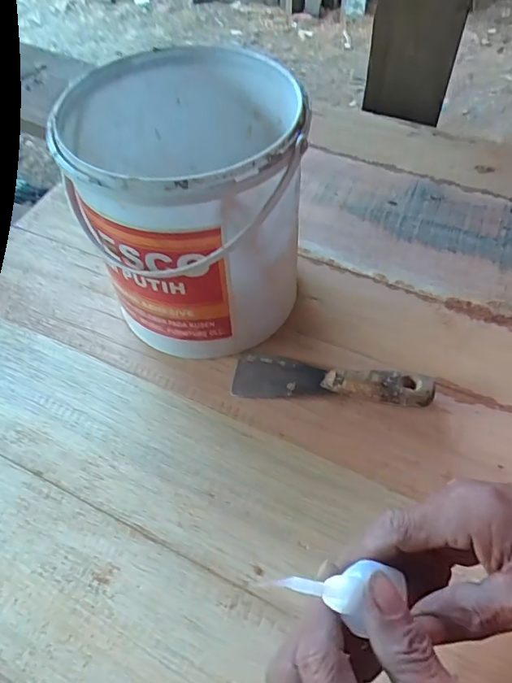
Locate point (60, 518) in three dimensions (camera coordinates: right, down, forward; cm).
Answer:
(-14.6, 13.2, 38.4)

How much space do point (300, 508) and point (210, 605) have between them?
0.09 m

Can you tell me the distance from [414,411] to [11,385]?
0.35 m

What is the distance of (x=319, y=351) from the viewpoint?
1.518 ft

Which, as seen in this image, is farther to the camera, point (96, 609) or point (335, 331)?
point (335, 331)

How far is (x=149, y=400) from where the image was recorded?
1.450 ft

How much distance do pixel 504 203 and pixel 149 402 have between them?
1.440 ft

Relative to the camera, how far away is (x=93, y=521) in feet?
1.25

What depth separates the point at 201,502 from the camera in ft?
1.27

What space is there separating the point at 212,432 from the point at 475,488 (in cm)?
21.5

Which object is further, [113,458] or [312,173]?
[312,173]

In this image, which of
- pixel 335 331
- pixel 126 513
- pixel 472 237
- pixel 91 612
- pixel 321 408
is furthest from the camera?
pixel 472 237

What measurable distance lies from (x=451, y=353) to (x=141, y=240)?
28.5 centimetres

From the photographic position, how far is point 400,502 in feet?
1.25

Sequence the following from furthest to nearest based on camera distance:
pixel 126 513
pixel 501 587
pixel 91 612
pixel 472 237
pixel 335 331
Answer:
pixel 472 237 → pixel 335 331 → pixel 126 513 → pixel 91 612 → pixel 501 587

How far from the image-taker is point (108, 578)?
14.10 inches

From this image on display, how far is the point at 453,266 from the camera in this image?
1.705ft

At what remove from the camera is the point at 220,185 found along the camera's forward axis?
1.035ft

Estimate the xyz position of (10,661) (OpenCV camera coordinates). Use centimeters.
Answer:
(-15.8, 20.6, 33.1)

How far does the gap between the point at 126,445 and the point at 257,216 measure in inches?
8.29

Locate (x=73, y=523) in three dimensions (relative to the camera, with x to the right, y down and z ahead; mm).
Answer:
(-136, 135, 382)

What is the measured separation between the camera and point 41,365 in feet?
1.53

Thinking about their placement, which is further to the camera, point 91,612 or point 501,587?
point 91,612
